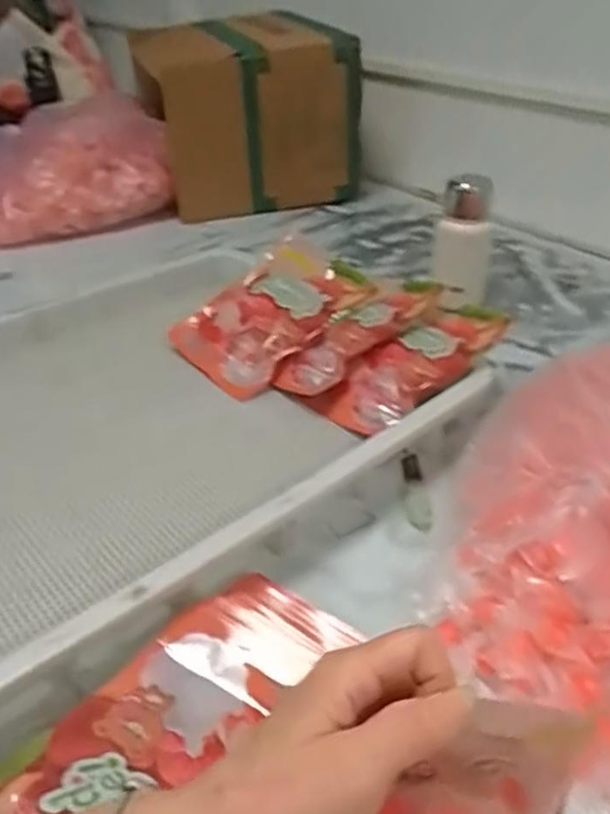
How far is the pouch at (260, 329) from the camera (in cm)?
81.9
